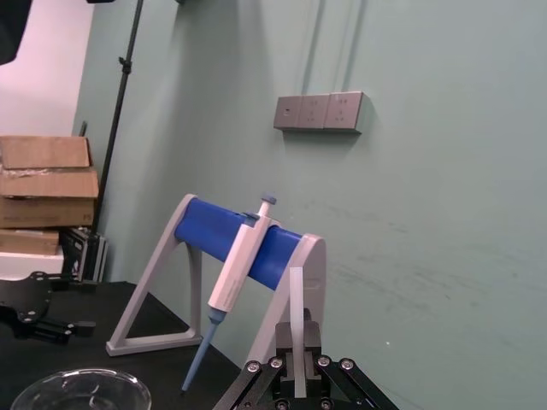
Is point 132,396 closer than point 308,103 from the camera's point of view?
Yes

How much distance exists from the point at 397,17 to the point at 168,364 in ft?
2.765

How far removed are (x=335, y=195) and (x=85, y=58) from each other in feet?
7.872

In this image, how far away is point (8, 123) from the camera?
2.165 m

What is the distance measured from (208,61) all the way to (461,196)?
1.032 metres

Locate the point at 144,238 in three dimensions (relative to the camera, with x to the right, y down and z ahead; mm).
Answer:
(-572, 123, 1455)

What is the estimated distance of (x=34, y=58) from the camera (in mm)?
2184

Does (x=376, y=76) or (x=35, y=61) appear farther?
(x=35, y=61)

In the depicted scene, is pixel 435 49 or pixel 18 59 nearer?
pixel 435 49

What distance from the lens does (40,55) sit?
7.223ft

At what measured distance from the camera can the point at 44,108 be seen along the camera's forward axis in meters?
2.270

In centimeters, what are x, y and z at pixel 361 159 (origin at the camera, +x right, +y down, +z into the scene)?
(19.4, -11.8, 77.4)

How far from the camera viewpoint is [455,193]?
24.78 inches

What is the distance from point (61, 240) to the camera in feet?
5.724

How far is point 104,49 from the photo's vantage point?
211.4 cm

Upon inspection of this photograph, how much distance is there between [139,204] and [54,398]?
4.379ft

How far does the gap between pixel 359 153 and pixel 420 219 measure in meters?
0.210

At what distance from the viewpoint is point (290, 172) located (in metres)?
0.918

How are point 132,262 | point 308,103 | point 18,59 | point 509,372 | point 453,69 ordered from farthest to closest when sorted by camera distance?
point 18,59
point 132,262
point 308,103
point 453,69
point 509,372

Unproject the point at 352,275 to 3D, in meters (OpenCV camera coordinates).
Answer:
(0.170, 0.146, 0.756)

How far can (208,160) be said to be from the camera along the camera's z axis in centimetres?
118.9

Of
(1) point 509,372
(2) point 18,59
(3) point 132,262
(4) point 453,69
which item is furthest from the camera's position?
(2) point 18,59

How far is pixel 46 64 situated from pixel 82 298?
87.91 inches
